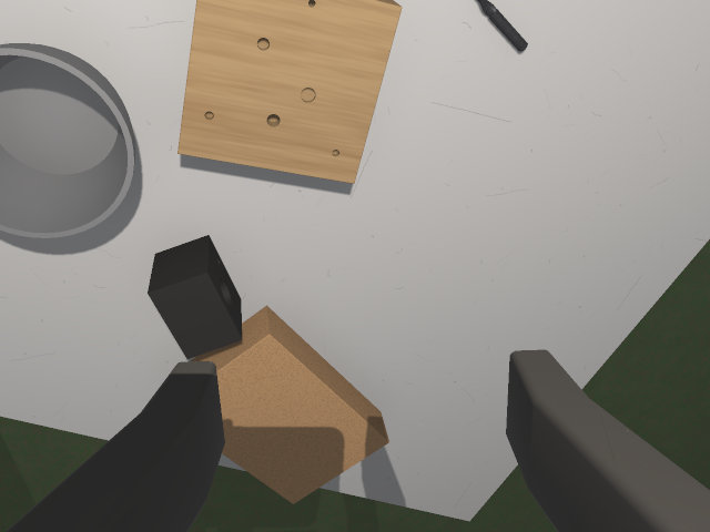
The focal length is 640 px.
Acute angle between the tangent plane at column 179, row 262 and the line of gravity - 0°
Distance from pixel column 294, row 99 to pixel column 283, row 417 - 27.1 centimeters
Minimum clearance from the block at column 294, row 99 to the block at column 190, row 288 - 7.5 centimeters
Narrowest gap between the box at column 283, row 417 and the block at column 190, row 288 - 1.8 centimeters
